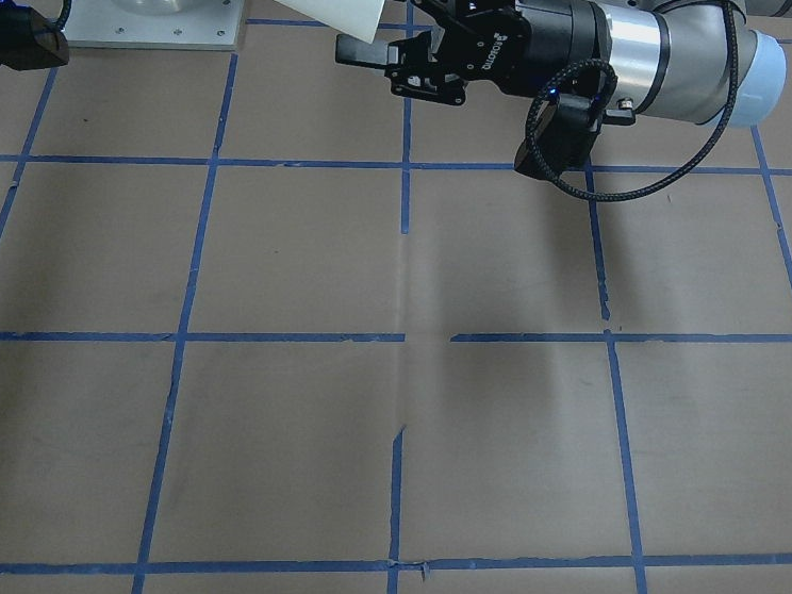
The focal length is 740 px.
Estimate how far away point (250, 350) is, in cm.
83.6
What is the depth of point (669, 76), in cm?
53.0
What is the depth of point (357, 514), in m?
0.753
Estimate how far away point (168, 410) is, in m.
0.798
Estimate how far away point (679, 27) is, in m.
0.537
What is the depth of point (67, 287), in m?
0.864
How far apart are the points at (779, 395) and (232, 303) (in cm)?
63.6
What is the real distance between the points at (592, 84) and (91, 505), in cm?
64.2
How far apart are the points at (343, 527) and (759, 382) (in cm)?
48.6
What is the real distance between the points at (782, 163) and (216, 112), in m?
0.767
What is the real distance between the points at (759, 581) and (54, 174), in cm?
93.8
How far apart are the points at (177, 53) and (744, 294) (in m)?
0.825
